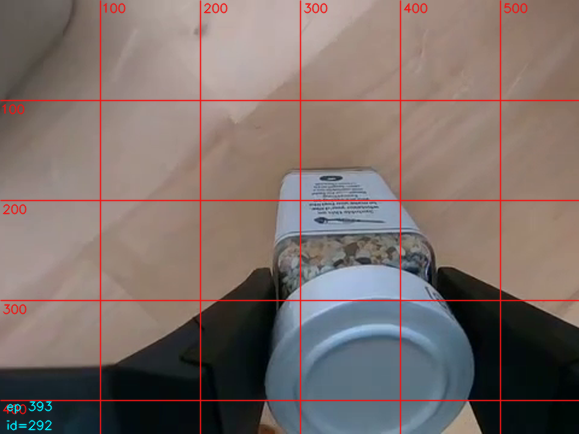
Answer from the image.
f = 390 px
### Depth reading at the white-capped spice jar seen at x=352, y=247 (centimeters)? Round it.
9 cm.

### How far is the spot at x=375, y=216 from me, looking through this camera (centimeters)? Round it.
11 cm.

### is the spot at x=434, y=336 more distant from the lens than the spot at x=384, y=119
Nope.

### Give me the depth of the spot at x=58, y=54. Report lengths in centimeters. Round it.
16 cm.

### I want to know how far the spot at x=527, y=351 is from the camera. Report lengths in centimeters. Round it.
6 cm.

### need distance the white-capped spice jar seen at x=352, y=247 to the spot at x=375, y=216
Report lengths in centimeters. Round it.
2 cm.

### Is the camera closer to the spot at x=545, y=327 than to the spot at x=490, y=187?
Yep.

